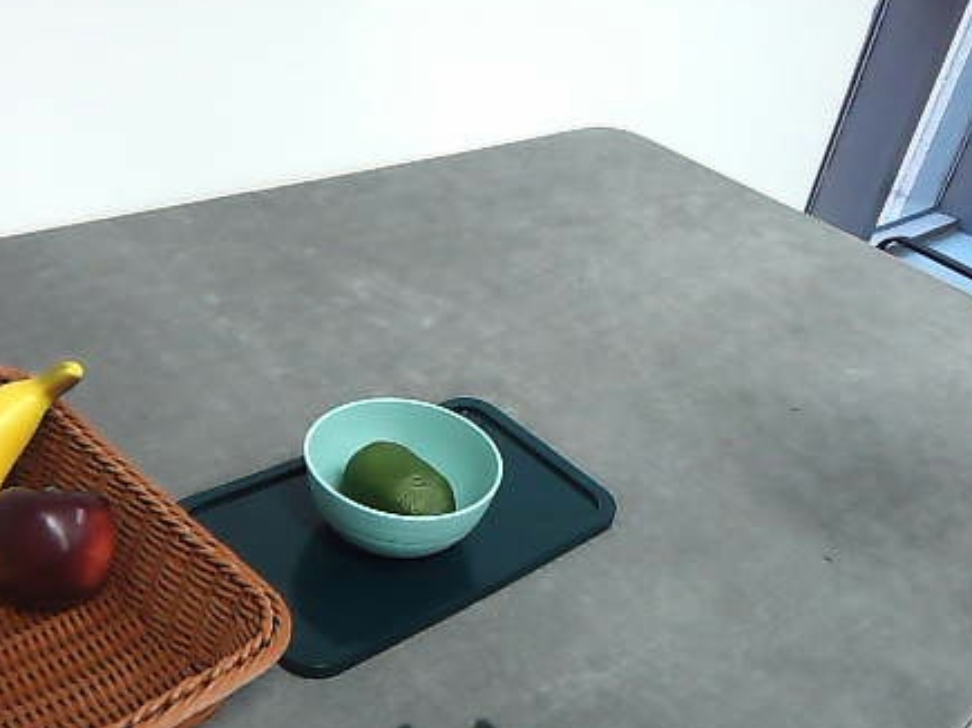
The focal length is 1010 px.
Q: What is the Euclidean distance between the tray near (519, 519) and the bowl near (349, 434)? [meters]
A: 0.126 meters
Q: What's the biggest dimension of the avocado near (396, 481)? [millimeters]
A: 70 millimeters
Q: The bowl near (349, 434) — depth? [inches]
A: 25.5 inches
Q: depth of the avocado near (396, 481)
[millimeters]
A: 621 millimeters
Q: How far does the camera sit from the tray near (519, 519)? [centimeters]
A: 67.4 centimeters
